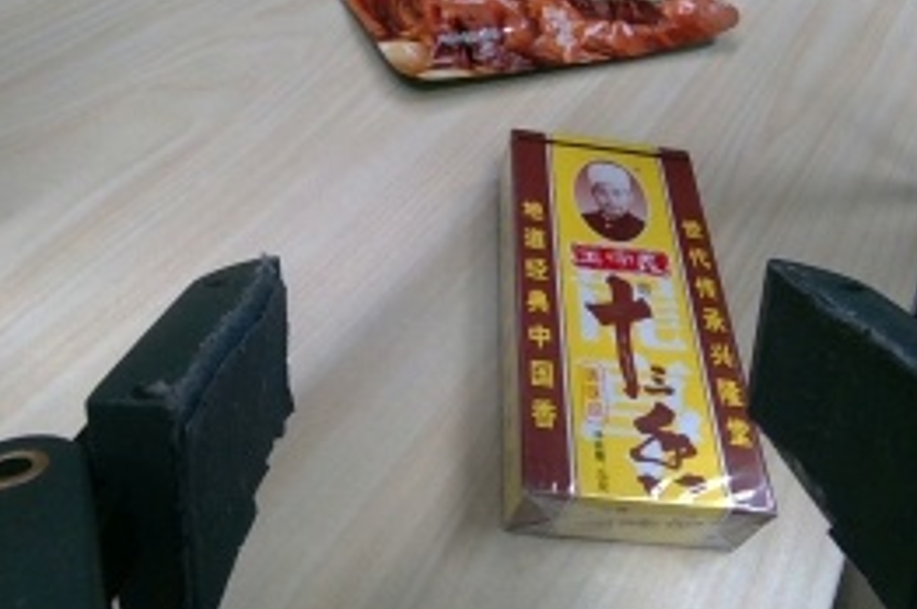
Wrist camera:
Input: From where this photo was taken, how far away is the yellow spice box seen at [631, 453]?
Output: About 172 millimeters from the camera.
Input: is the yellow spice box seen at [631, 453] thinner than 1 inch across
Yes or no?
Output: no
